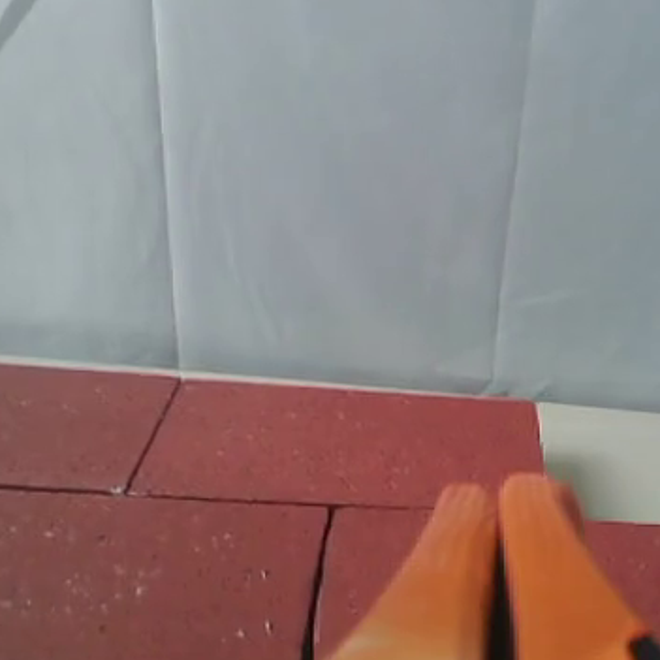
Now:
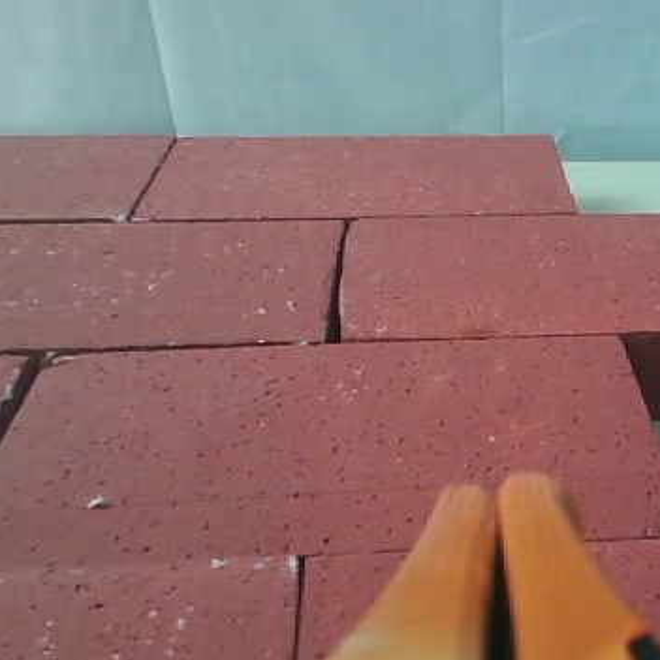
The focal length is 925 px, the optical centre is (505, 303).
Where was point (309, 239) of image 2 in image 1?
[294, 534]
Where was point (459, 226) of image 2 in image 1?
hidden
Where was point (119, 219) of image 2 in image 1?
[117, 492]
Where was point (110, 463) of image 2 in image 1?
out of view
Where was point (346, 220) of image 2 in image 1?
[331, 509]
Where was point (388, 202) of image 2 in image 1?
[373, 486]
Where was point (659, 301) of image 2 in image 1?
hidden
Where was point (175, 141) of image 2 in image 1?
[179, 385]
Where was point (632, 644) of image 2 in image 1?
on the gripper
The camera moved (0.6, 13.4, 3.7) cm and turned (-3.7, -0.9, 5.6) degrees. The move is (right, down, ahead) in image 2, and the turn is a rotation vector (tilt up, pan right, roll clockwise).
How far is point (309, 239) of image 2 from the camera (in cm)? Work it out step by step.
Match in image 1: (294, 534)
Lens distortion: small
Corrected for the turn = (294, 534) rotated by (3.7, 0.9, -5.6) degrees = (332, 489)
Shift in y = 489 - 239 = 250 px
Pixels from centre = 489 - 303 = 186 px
Depth = (focal length * move down - pixels from centre * move ahead) / shift = (925 * 13.4 - 186 * 3.7) / 250 = (12395 - 688.2) / 250 = 11706.8 / 250 = 46.8 cm
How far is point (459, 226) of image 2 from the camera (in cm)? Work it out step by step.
Match in image 1: hidden, so can't triangulate
Depth by eye: about 48.8 cm
